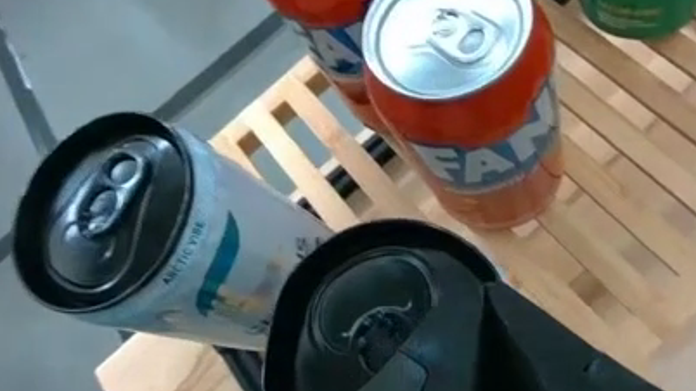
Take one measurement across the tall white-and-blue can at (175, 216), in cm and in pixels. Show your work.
Real size ≈ 5.1 cm
Edge pixels: (109, 326), (216, 150)
Size in pixels = √((216 − 109)² + (326 − 150)²) = 206 px
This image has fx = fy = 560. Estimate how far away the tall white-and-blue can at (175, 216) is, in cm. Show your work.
Distance from the camera = focal length × real size ÷ size in pixels = 560 × 5.1 ÷ 206 = 13.9 cm
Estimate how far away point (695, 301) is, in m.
0.244
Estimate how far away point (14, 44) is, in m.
2.022
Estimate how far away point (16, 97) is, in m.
1.929
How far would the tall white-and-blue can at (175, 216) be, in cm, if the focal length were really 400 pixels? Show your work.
Distance from the camera = focal length × real size ÷ size in pixels = 400 × 5.1 ÷ 206 = 9.9 cm
